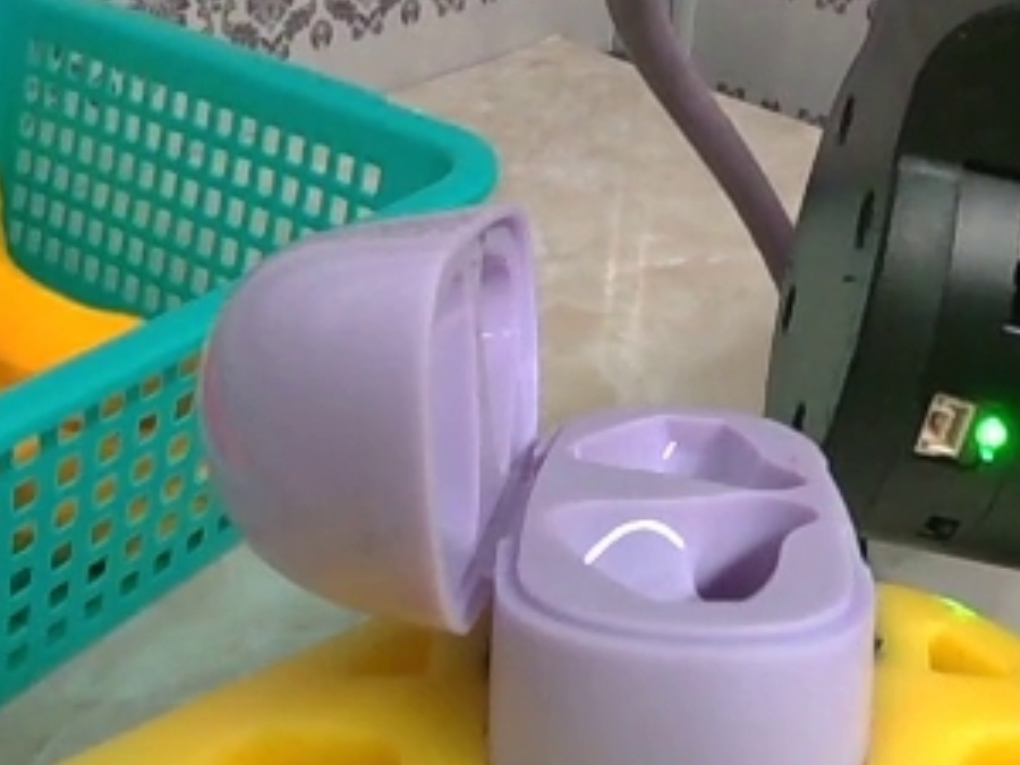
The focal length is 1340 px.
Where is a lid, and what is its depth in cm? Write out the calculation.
Position in the image: (358, 416)
Opposite edges: (366, 226), (377, 613)
Apparent size = sqrt((377 - 366)^2 + (613 - 226)^2) = 387 px
Actual size: about 2.0 cm
Distance = focal length * actual size / apparent size = 1340 * 2.0 / 387 = 6.9 cm
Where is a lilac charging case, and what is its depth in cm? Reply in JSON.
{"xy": [678, 702], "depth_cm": 6.1}
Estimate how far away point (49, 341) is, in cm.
35.9
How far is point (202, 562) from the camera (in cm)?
36.2
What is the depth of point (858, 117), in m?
0.151
